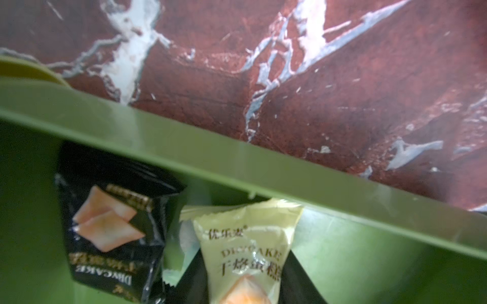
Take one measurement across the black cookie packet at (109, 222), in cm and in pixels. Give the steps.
Physical span ≈ 4.4 cm
Edge pixels: (61, 215), (165, 232)
Span in the image = √((165 - 61)² + (232 - 215)²) = 105 px
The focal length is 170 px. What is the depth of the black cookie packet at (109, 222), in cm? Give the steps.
Depth = focal length × physical span / span in the image = 170 × 4.4 / 105 = 7.1 cm
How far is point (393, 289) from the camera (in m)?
0.10
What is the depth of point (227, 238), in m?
0.07
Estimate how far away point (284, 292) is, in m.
0.07
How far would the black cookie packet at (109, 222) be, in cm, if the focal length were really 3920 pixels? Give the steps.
Depth = focal length × physical span / span in the image = 3920 × 4.4 / 105 = 164.3 cm
